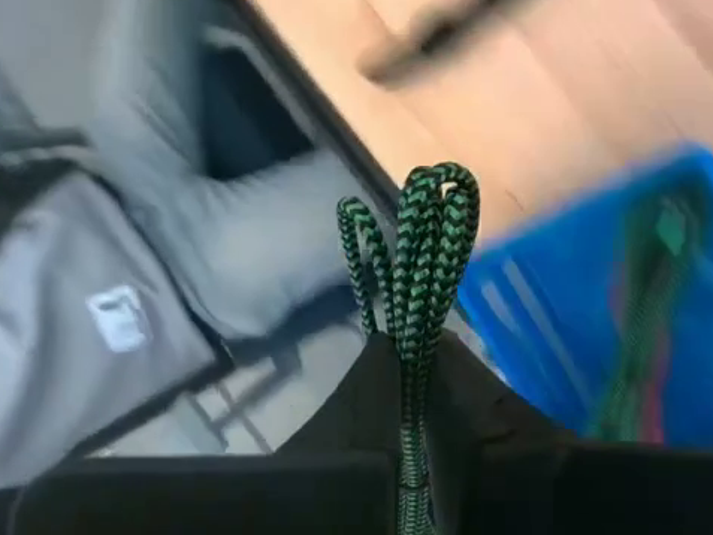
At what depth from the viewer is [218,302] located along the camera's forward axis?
2.406ft

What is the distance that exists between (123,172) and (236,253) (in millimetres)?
234

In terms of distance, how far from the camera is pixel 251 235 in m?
0.687

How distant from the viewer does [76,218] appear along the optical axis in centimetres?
70.3

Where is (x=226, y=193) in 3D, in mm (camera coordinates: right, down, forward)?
(-196, -111, 731)

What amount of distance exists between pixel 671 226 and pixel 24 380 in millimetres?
730

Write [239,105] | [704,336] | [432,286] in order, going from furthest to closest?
[239,105] → [704,336] → [432,286]

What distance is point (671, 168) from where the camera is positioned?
0.208m

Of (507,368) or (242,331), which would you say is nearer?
(507,368)

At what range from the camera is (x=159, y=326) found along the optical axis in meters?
0.755

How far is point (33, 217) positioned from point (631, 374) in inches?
30.00

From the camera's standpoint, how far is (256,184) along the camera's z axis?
2.331 ft

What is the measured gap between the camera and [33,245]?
671 millimetres

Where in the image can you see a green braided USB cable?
(410,268)

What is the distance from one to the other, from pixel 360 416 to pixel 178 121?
2.586ft

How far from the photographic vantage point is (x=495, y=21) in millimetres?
226

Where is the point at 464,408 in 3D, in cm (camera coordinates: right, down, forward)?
(1.6, 2.0, 7.0)

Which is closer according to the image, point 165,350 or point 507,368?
point 507,368
